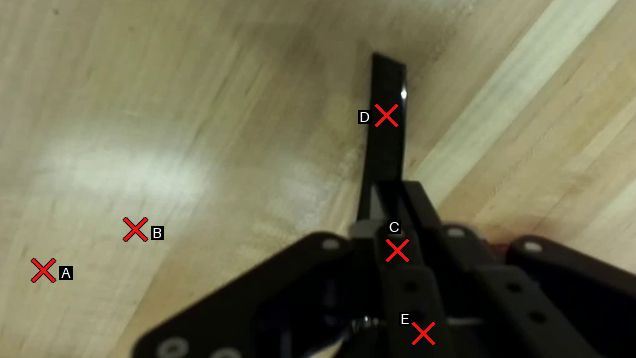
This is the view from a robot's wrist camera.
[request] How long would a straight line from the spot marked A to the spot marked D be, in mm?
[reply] 141 mm or so.
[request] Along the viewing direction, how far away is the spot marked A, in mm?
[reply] Roughly 173 mm.
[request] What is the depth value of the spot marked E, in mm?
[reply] The depth is 81 mm.
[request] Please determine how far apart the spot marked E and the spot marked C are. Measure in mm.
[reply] Just about 38 mm.
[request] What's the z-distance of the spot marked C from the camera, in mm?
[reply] Roughly 118 mm.
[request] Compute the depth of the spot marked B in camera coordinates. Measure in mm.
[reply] It's roughly 173 mm from the lens.
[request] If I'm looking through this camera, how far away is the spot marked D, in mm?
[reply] The depth is 168 mm.
